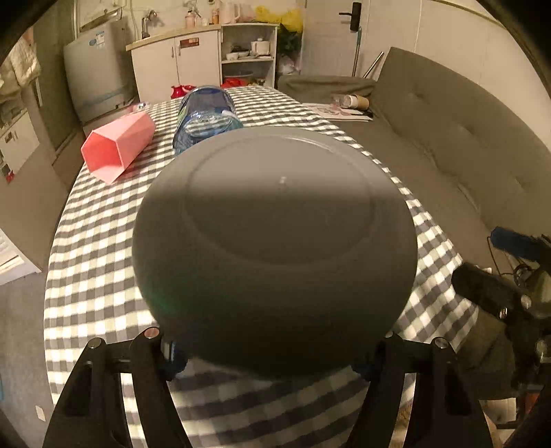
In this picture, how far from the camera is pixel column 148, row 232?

2.7 in, roughly.

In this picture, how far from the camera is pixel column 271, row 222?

2.7 in, roughly.

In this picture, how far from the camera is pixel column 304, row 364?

2.1 in, roughly.

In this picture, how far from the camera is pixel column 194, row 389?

3.5 in, roughly.

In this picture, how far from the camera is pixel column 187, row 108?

6.7 in, roughly.

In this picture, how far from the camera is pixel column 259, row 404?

3.4 in, roughly.

